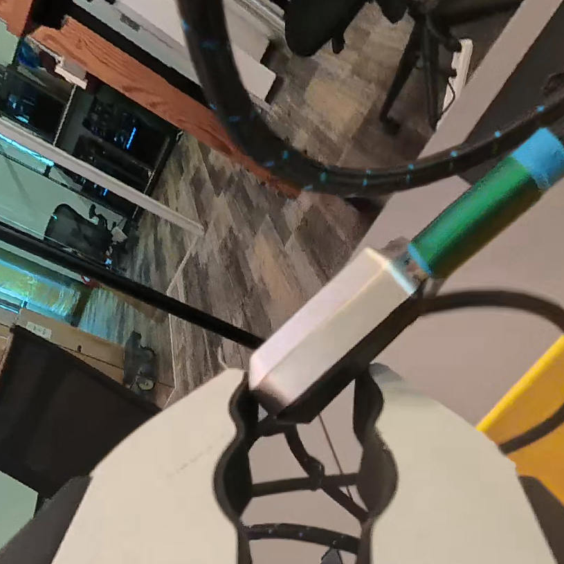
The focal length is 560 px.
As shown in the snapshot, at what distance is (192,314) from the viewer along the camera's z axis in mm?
1865

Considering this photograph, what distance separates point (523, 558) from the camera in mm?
68

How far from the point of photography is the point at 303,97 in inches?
140.61

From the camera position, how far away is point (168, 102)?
105.81 inches
